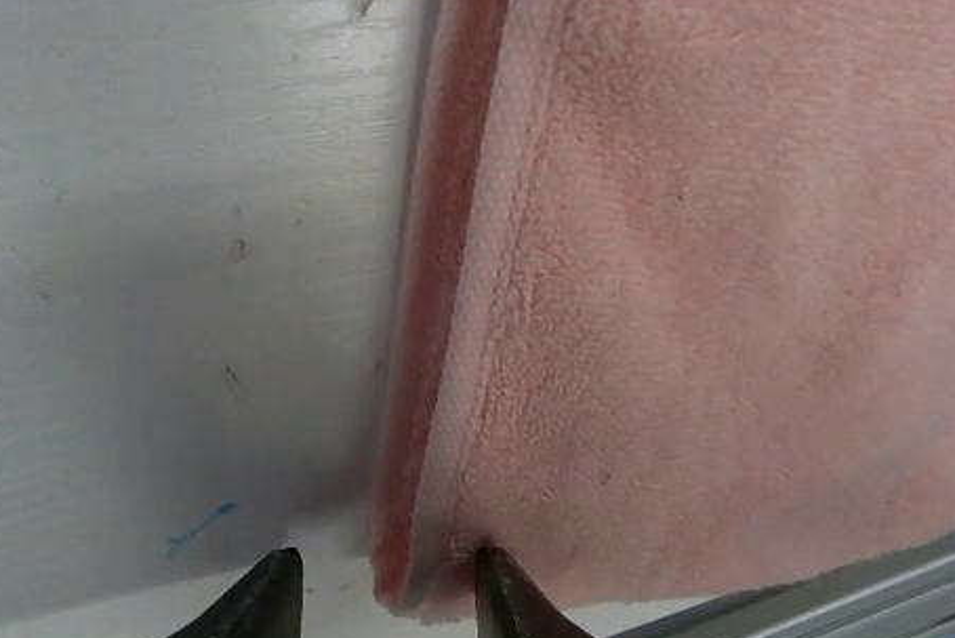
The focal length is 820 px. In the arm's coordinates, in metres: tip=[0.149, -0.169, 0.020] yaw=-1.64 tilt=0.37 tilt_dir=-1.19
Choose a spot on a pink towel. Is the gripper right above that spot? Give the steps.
Pink towel: at (747, 304)
Where the gripper would land: (381, 534)
Gap right in the picture ≈ 0.070 m
Gap up in the picture ≈ 0.037 m
Picture right, in the arm's axes = (cos(yaw), sin(yaw)) = (cos(-1.64), sin(-1.64)) = (-0.069, -0.998)
Picture up, in the arm's axes = (-sin(yaw), cos(yaw)) = (0.998, -0.069)
Move = gap right × picture right + gap up × picture up = 0.070 × (-0.069, -0.998) + 0.037 × (0.998, -0.069) = (0.032, -0.072) m
Target = tip + move = (0.149, -0.169) + (0.032, -0.072) = (0.181, -0.241) m
Length of the move = √(0.032² + (-0.072)²) = 0.079 m
Lined up (within 0.02 m)? 0.079 ≥ 0.02, so no
